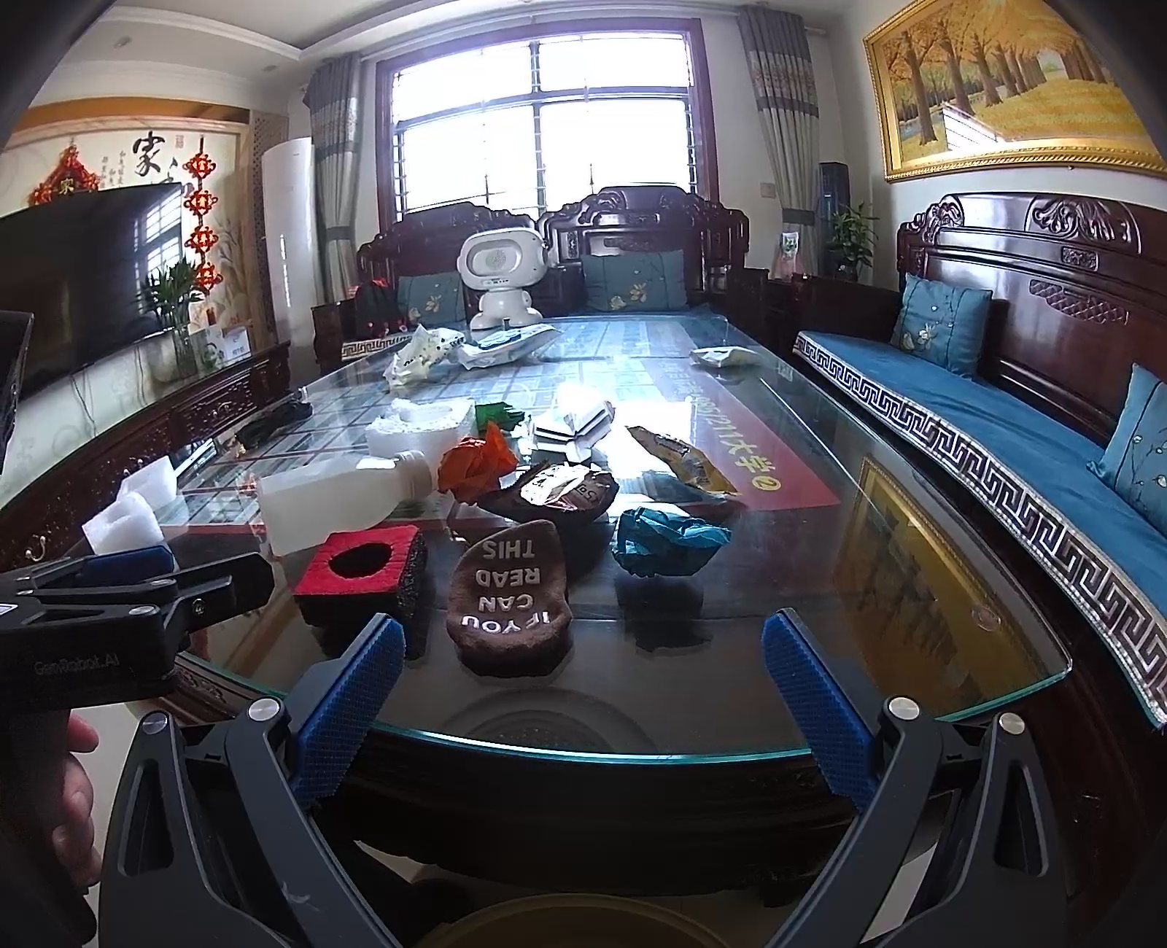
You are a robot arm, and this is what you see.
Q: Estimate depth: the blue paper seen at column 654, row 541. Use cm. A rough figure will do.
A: Estimated at 23 cm.
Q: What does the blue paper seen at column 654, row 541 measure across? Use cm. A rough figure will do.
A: Approximately 3 cm.
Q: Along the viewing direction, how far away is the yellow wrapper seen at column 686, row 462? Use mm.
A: Looks like 330 mm.
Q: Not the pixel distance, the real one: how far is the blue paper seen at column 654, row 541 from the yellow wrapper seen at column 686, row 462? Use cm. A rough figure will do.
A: They're about 12 cm apart.
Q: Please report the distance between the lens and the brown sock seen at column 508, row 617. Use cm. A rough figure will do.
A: 22 cm or so.
